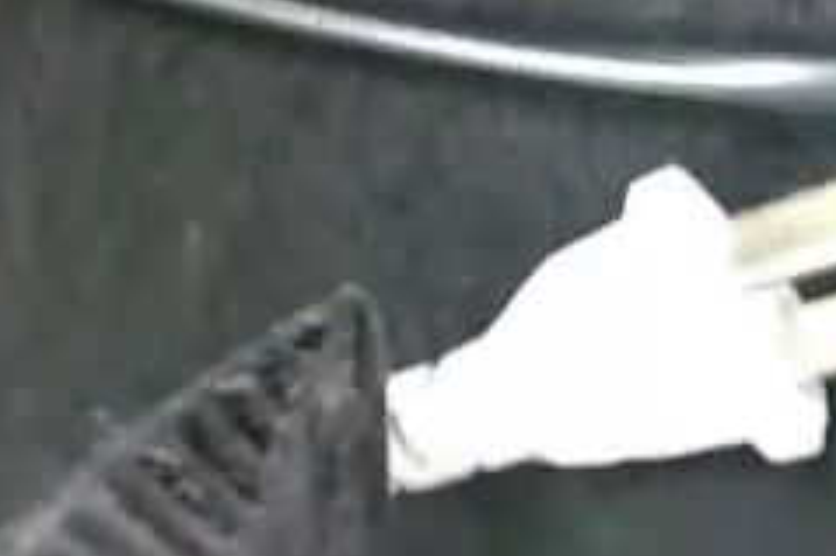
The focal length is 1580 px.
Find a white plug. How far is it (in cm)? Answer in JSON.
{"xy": [662, 340], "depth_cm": 11.9}
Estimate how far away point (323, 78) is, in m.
0.131
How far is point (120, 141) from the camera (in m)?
0.135
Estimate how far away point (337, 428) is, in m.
0.115
